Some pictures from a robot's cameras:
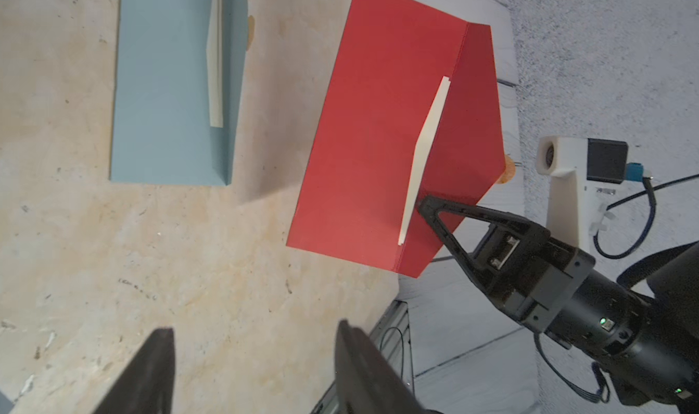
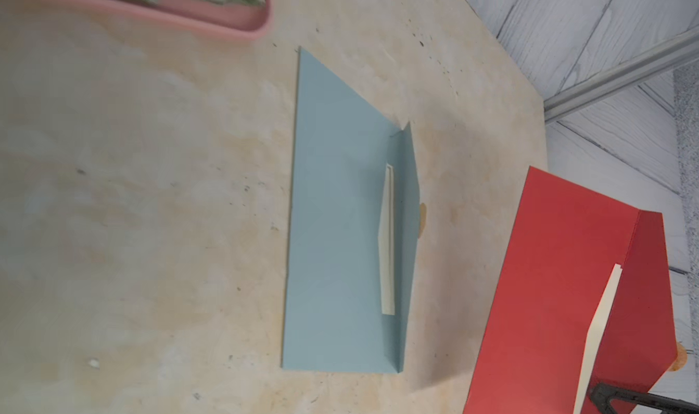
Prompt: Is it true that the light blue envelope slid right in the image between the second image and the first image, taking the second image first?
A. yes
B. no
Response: B.

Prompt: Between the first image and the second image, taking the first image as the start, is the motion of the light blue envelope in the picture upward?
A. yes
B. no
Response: B.

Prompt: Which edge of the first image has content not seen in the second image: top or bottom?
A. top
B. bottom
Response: B.

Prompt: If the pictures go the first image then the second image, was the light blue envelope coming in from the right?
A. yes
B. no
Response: B.

